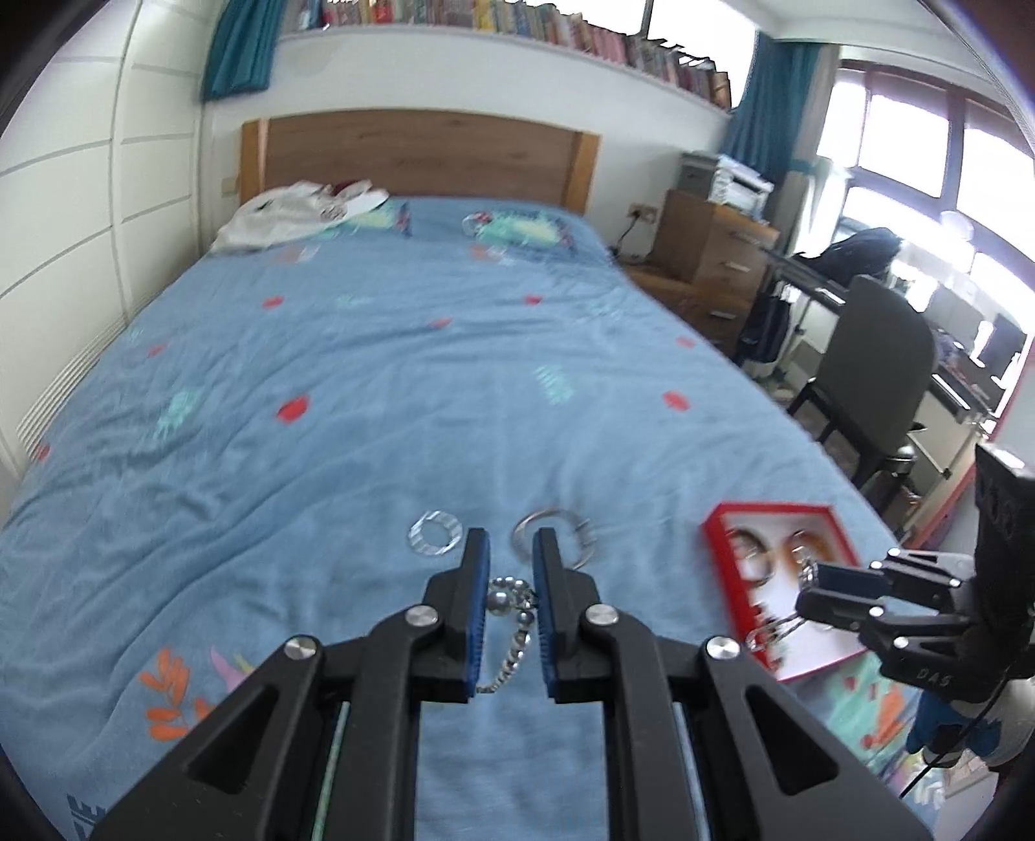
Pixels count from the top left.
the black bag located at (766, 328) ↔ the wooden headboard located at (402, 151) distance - 1774 mm
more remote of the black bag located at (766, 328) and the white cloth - The black bag
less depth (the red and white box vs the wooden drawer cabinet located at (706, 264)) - The red and white box
